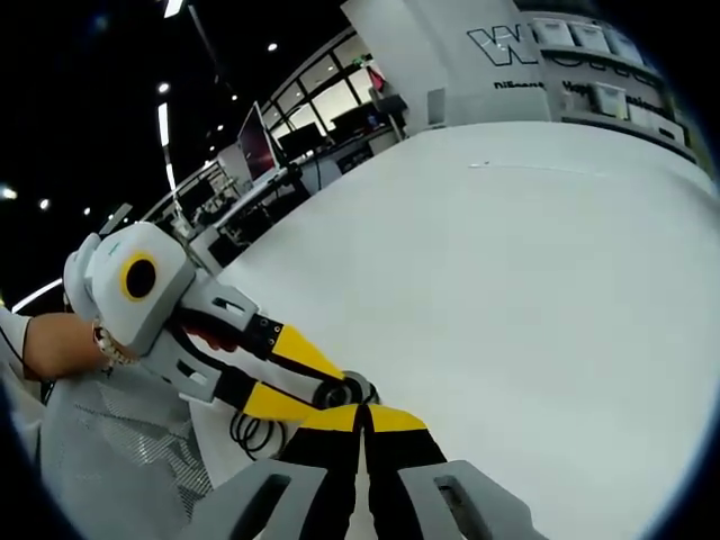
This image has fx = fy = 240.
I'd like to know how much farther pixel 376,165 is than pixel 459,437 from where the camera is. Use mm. about 536 mm
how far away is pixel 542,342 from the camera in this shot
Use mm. about 117 mm
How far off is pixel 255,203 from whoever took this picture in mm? about 618 mm
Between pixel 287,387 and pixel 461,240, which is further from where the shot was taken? pixel 461,240
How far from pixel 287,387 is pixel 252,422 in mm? about 46 mm
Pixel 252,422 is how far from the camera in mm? about 162 mm
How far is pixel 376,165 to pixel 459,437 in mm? about 693 mm
